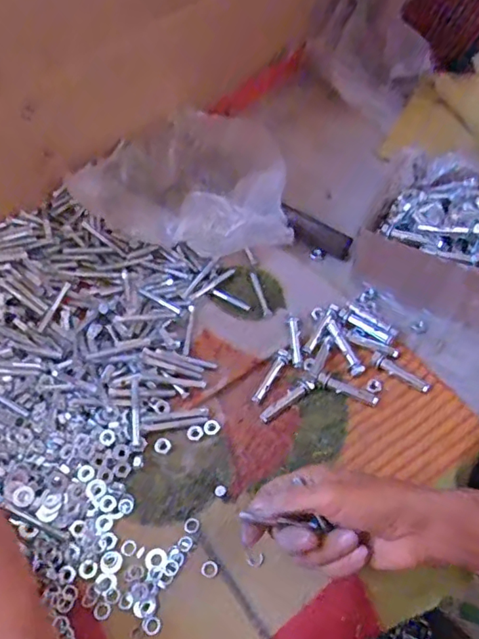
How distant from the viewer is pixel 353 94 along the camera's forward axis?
67.4cm

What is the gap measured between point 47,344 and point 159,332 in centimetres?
10.3

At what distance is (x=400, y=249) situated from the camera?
1.496ft

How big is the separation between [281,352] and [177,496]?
0.156 meters

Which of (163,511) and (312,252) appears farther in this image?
(312,252)

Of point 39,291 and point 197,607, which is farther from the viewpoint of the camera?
point 39,291

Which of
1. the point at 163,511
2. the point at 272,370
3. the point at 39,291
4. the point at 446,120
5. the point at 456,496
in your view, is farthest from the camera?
the point at 446,120

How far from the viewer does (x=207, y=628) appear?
34.3 centimetres

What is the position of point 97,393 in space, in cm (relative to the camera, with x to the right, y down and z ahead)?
(-12.0, 6.4, 43.6)

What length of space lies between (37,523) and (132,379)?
0.136m

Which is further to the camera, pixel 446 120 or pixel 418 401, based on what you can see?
pixel 446 120

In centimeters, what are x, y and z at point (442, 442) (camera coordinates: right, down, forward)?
(17.2, 10.4, 41.4)

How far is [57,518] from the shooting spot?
1.291ft

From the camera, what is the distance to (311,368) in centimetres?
46.2

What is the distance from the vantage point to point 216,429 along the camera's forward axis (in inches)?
17.05

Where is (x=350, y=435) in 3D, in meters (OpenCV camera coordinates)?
(0.096, 0.100, 0.426)

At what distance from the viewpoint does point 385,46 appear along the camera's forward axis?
0.658m

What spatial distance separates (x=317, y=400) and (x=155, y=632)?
0.730 ft

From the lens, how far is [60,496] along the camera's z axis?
1.322 ft

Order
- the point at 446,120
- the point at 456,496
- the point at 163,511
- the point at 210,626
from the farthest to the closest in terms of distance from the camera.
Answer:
the point at 446,120 → the point at 163,511 → the point at 210,626 → the point at 456,496

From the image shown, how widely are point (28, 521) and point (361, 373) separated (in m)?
0.303

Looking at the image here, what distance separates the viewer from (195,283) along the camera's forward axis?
527 mm

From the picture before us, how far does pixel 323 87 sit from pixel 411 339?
1.234 feet
